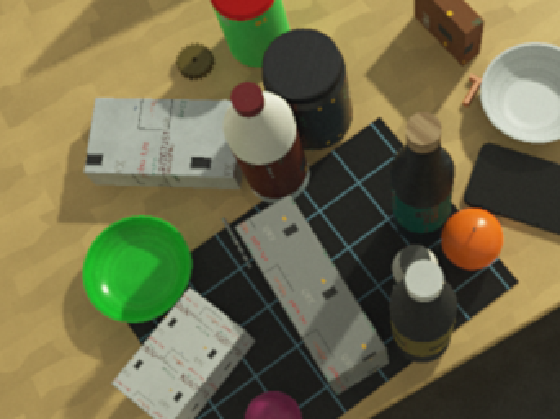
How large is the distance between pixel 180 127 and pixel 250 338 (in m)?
0.25

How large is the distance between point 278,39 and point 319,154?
148mm

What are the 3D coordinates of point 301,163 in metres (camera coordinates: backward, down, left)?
(-0.914, -0.048, -0.023)

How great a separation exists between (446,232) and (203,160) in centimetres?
27.5

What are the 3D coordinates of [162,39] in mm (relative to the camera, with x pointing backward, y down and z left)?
(-1056, -201, 139)

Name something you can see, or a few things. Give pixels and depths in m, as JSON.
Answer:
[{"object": "box", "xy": [314, 294], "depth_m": 0.826}, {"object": "can", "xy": [248, 8], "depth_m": 0.924}, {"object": "jar", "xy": [311, 85], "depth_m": 0.865}]

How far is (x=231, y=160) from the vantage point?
37.37 inches

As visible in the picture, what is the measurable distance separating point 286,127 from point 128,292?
0.27 meters

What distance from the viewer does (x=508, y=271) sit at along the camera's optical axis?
900 millimetres

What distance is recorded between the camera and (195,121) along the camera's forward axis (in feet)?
3.19

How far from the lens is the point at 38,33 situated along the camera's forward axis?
1.08 meters

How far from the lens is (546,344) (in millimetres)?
1518

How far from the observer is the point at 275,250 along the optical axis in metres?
0.85

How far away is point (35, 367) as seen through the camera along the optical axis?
94.4 centimetres

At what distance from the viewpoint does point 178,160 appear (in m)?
0.96
